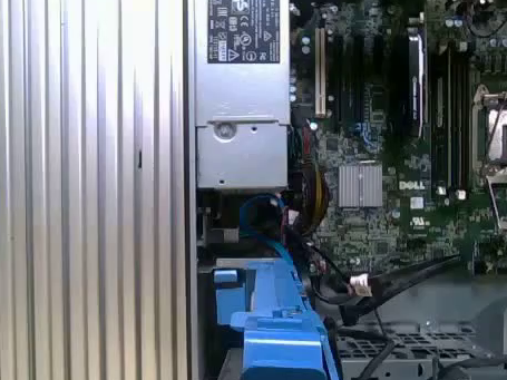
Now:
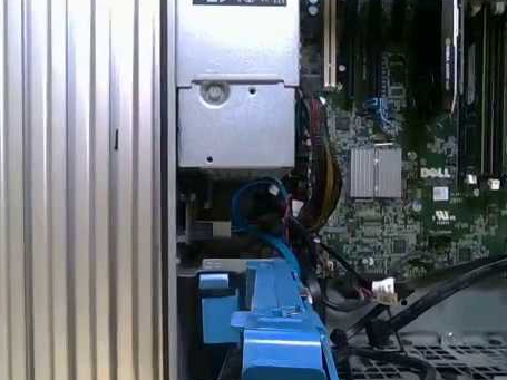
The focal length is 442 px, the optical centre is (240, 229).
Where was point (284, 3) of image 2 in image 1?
[278, 61]
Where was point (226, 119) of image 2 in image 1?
[234, 151]
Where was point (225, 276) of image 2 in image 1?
[234, 272]
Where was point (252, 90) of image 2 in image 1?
[254, 128]
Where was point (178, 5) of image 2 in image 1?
[197, 63]
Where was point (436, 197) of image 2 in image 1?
[412, 206]
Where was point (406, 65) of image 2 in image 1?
[385, 94]
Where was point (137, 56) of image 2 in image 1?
[157, 88]
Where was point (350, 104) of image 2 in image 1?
[338, 128]
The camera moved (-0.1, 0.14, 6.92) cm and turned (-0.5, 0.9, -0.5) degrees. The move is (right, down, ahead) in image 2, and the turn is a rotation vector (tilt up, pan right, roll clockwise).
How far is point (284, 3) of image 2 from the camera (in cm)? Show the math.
In image 1: (278, 61)
Lens distortion: small
With the camera's turn undone = (278, 61) rotated by (0.5, -0.9, 0.5) degrees = (273, 57)
Shift in y = 57 − 3 = 54 px
Pixels from centre = 57 − 229 = -172 px
Depth = (focal length × move down − pixels from centre × move ahead) / shift = (442 × 0.14 − (-172) × 6.92) / 54 = (61.88 − (-1190.24)) / 54 = 1252.12 / 54 = 23.2 cm
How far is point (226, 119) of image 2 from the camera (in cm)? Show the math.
In image 1: (234, 151)
Lens distortion: small
With the camera's turn undone = (234, 151) rotated by (0.5, -0.9, 0.5) degrees = (228, 147)
Shift in y = 147 − 119 = 28 px
Pixels from centre = 147 − 229 = -82 px
Depth = (focal length × move down − pixels from centre × move ahead) / shift = (442 × 0.14 − (-82) × 6.92) / 28 = (61.88 − (-567.44)) / 28 = 629.32 / 28 = 22.5 cm
